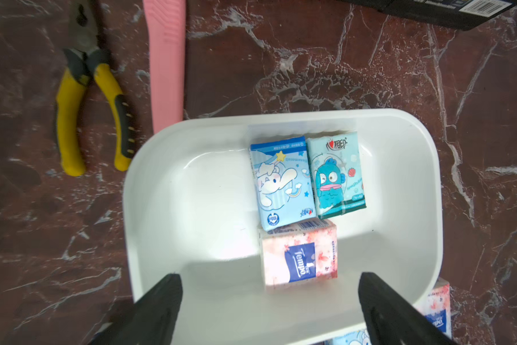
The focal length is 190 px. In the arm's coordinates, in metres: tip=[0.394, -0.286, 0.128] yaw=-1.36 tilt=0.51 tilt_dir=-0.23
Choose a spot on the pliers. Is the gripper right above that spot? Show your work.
Pliers: at (87, 58)
Going straight down, the gripper lands at: (246, 222)
Gap right in the image ≈ -0.134 m
Gap up in the image ≈ 0.139 m
Image right, in the arm's axes = (cos(yaw), sin(yaw)) = (cos(-1.36), sin(-1.36)) = (0.209, -0.978)
Image up, in the arm's axes = (-sin(yaw), cos(yaw)) = (0.978, 0.209)
Move = gap right × image right + gap up × image up = -0.134 × (0.209, -0.978) + 0.139 × (0.978, 0.209) = (0.108, 0.160) m
Target = tip + move = (0.394, -0.286) + (0.108, 0.160) = (0.502, -0.126) m
Length of the move = √(0.108² + 0.160²) = 0.193 m
Lined up (within 0.02 m)? 0.193 ≥ 0.02, so no
